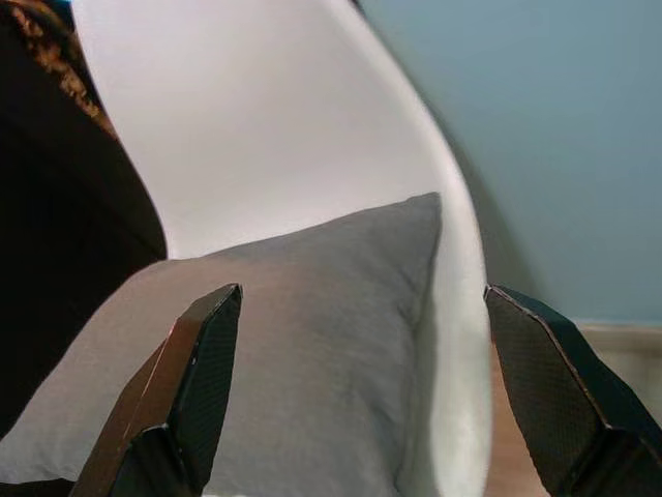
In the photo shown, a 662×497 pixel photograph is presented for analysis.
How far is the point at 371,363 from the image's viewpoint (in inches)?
12.25

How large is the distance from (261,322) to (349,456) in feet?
0.403

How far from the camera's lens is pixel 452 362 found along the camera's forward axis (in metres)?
0.339

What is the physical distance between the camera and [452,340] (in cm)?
34.7

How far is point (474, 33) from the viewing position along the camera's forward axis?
0.401m

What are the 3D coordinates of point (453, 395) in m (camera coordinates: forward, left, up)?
(0.327, -0.096, -0.118)

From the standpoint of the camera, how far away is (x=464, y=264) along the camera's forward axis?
14.85 inches

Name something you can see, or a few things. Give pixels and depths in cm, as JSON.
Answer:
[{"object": "pillow", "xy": [301, 343], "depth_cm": 31.6}]

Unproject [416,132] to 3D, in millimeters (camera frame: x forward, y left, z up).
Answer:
(424, -86, 113)

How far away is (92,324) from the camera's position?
1.543 feet

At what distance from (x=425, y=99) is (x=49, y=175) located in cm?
87.3

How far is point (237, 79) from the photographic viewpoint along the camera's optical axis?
0.462 metres

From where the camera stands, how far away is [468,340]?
340mm

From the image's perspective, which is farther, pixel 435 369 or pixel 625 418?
pixel 435 369

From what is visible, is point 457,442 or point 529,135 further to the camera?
point 529,135

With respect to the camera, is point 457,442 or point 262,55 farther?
point 262,55

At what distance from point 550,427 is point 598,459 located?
1.2 centimetres

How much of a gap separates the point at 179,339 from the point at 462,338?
29.8 cm
